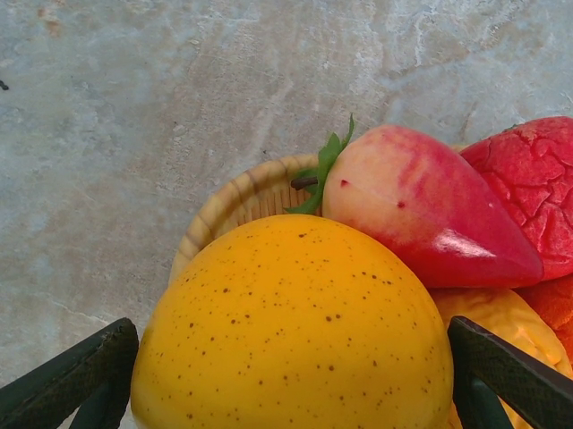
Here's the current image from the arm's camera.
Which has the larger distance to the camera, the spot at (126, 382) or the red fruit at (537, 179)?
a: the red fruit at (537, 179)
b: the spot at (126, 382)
a: the red fruit at (537, 179)
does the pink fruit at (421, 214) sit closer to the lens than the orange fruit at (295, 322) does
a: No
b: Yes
a: No
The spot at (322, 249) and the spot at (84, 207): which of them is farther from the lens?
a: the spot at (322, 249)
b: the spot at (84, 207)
b: the spot at (84, 207)
